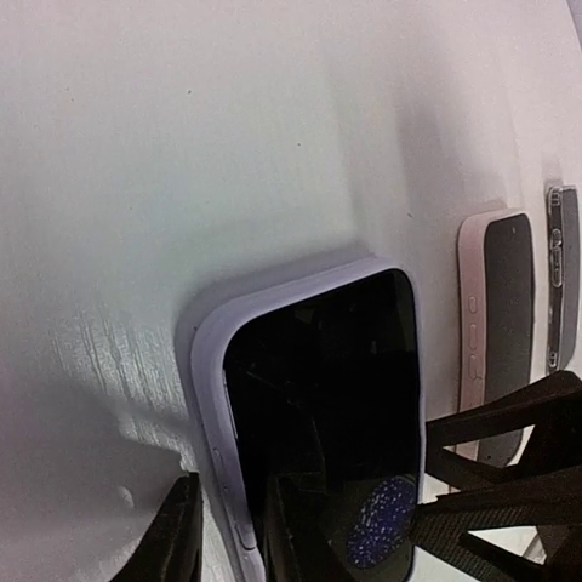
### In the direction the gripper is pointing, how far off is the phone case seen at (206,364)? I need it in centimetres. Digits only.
1.0

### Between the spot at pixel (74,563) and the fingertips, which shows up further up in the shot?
the fingertips

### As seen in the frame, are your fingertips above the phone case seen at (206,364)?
no

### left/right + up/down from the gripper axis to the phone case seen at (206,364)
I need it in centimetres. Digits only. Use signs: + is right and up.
-0.6, 3.4

